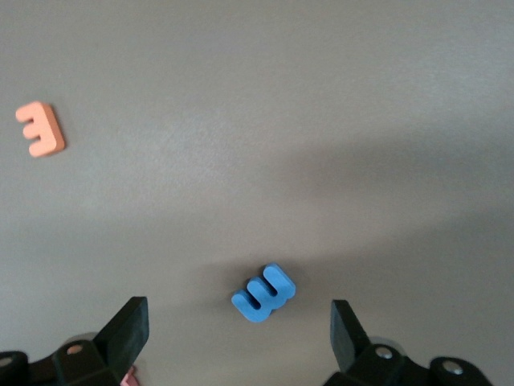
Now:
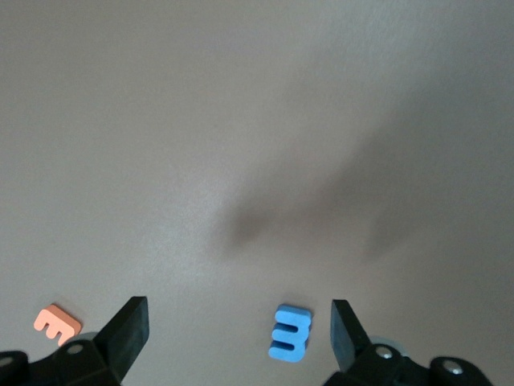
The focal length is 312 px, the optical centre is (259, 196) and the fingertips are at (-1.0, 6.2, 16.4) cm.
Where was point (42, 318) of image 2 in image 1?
[32, 110]
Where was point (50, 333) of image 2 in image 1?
[29, 132]
